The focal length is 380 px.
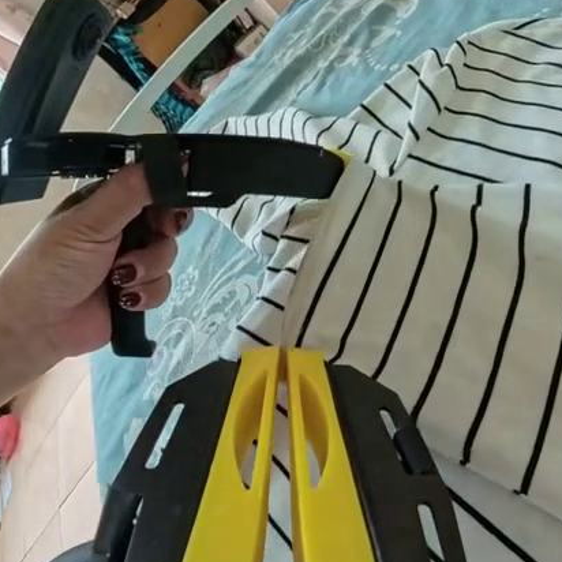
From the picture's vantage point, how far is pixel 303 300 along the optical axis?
245 millimetres

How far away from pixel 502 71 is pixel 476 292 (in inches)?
7.92

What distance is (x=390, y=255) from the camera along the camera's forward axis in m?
0.221

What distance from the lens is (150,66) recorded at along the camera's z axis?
203.4 centimetres

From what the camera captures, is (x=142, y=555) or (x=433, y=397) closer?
(x=142, y=555)

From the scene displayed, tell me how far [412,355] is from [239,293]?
6.63 inches

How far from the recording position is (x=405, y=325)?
0.194 meters

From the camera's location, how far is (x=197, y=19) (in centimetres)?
192.4

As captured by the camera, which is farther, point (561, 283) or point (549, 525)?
point (561, 283)

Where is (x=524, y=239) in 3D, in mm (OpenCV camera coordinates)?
(124, -26, 175)

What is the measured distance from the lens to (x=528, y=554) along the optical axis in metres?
0.104

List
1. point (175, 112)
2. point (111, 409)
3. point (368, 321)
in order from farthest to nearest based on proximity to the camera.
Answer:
point (175, 112) > point (111, 409) > point (368, 321)

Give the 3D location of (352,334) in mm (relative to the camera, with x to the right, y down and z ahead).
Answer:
(40, 29, 211)

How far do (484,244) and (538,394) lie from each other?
0.083 metres

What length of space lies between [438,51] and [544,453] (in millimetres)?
329

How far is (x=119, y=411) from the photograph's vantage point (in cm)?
35.1

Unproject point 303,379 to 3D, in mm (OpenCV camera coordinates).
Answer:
(6, 27, 104)

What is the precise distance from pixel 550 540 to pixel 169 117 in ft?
8.469

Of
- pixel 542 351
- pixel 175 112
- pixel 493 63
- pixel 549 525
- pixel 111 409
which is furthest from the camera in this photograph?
pixel 175 112

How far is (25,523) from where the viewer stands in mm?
1836

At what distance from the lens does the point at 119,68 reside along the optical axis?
209.1cm

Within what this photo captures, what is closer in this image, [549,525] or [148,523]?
[148,523]

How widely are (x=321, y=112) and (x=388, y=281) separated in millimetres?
261
